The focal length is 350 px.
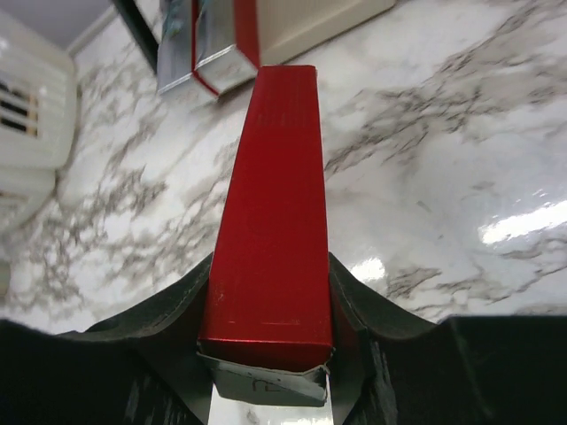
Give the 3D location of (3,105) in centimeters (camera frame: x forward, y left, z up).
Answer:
(45.7, 37.5, 14.5)

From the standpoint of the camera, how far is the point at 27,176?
499 mm

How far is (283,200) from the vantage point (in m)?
0.137

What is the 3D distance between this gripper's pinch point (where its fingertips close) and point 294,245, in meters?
0.030

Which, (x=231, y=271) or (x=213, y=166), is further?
(x=213, y=166)

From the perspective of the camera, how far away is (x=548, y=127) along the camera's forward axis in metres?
0.227

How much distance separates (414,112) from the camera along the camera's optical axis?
0.275 metres

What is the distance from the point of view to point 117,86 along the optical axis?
508 millimetres

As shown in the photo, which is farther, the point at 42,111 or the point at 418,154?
the point at 42,111

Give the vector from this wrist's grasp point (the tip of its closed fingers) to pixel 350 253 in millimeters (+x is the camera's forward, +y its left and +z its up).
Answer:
(132, -58, -12)

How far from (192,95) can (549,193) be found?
30.3cm

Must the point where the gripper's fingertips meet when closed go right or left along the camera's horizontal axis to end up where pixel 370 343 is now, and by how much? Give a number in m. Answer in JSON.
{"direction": "right", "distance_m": 0.021}

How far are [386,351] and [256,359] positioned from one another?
6.1cm

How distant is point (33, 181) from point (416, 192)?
0.532 metres

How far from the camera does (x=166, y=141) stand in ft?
1.401

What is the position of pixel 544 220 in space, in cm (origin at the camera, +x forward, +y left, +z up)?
(21.9, -16.5, -0.4)

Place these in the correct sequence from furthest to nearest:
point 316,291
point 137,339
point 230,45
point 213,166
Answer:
point 213,166
point 230,45
point 316,291
point 137,339

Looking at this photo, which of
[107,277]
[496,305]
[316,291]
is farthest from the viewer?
[107,277]

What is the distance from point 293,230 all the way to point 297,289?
24mm

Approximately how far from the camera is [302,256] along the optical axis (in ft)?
0.388

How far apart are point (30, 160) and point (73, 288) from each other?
0.624 ft

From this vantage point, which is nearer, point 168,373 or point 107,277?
point 168,373

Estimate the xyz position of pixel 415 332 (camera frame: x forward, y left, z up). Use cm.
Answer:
(6.6, -2.5, -2.3)

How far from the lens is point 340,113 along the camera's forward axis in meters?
0.308

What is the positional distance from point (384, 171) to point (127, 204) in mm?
329

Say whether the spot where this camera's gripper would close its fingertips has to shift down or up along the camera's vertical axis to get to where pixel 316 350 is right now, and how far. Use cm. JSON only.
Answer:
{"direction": "down", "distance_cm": 1.9}

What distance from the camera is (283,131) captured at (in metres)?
0.169
